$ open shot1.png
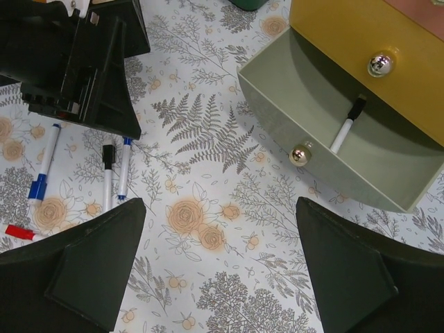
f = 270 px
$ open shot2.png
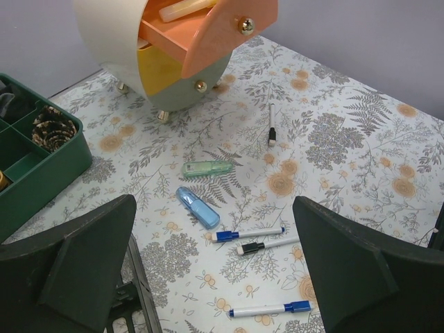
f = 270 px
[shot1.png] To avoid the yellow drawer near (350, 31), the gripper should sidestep left.
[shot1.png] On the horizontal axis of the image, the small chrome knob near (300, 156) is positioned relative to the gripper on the right.
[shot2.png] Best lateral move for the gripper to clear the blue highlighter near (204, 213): right.
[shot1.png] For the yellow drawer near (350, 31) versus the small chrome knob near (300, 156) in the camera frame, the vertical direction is up.
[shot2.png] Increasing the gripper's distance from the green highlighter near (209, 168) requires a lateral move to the right.
